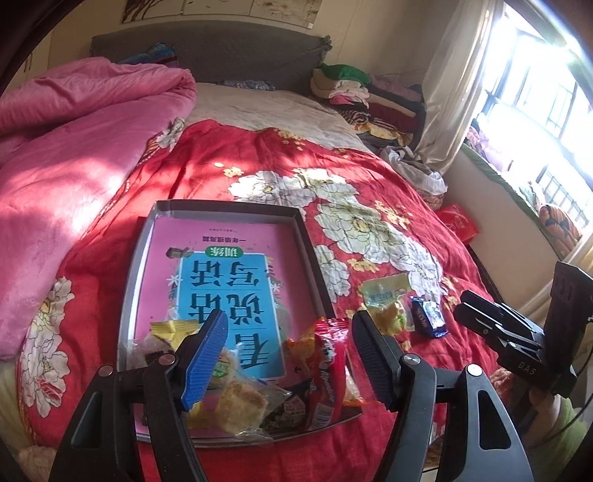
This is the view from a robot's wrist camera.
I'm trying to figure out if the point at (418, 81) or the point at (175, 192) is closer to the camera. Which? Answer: The point at (175, 192), I think.
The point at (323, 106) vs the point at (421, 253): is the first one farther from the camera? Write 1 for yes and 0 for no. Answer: 1
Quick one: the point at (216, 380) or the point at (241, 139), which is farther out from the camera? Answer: The farther one is the point at (241, 139).
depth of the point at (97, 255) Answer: It's 226 millimeters away.
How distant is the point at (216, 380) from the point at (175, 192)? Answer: About 306 millimeters.
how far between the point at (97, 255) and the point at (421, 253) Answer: approx 543 millimeters
